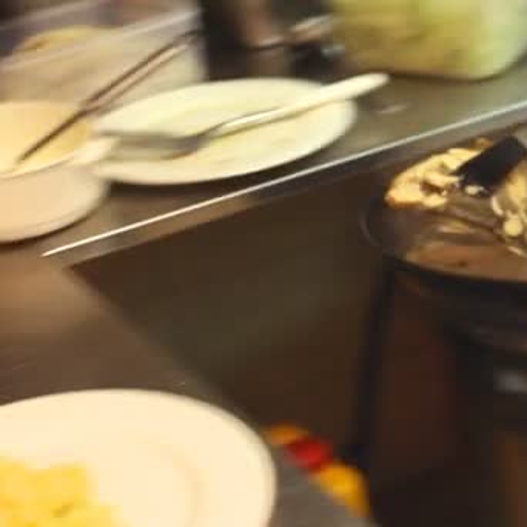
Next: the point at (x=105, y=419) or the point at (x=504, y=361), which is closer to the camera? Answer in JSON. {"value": "point at (x=105, y=419)"}
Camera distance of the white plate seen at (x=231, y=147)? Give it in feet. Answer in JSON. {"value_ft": 5.9}
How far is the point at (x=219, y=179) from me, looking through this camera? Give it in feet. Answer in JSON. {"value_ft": 5.8}
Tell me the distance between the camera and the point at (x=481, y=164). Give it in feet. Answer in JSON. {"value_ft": 5.7}
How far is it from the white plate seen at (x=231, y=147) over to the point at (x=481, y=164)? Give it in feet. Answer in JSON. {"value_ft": 0.8}
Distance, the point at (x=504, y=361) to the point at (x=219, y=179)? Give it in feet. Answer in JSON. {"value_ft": 1.1}
